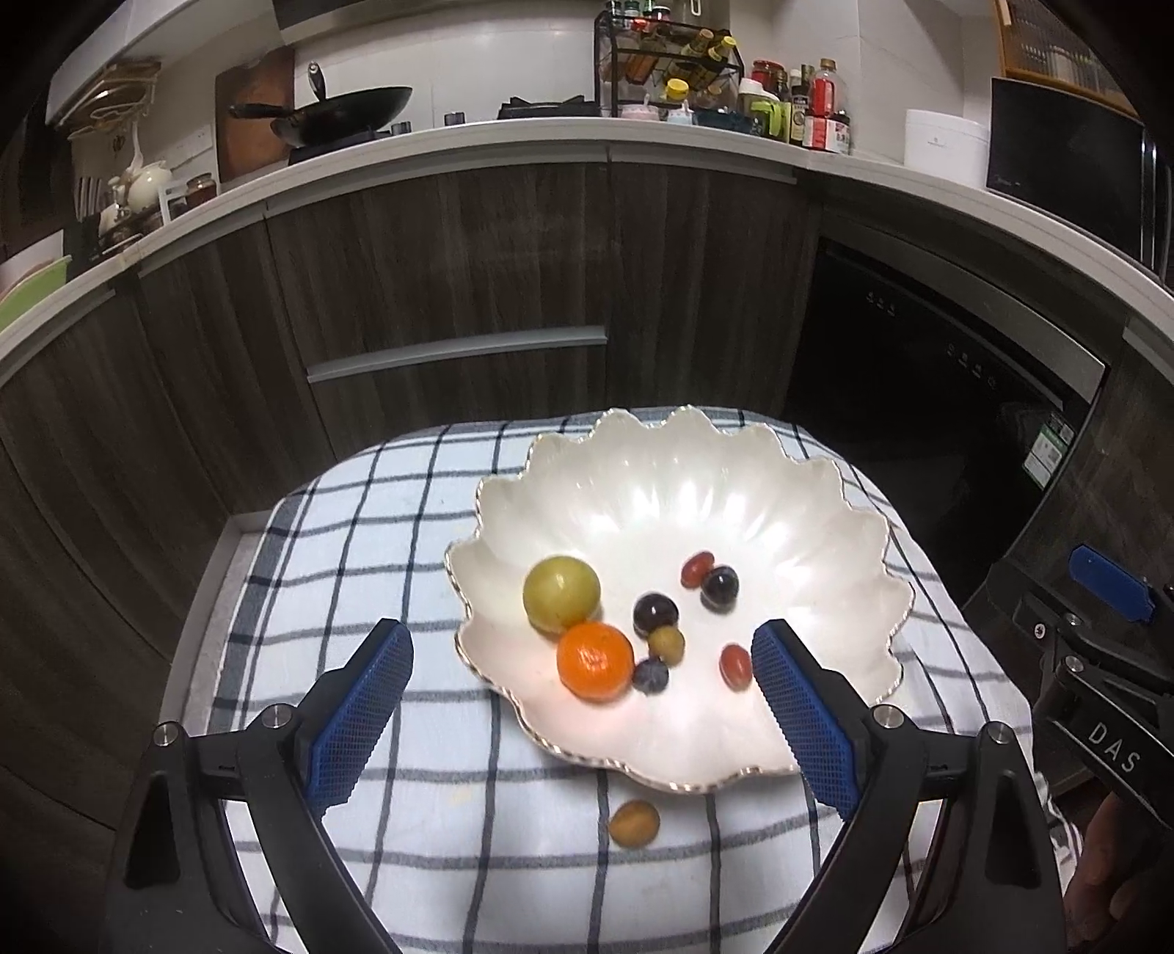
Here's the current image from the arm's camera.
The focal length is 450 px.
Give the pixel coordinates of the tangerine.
(595, 659)
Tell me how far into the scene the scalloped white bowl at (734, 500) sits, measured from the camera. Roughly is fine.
34 centimeters
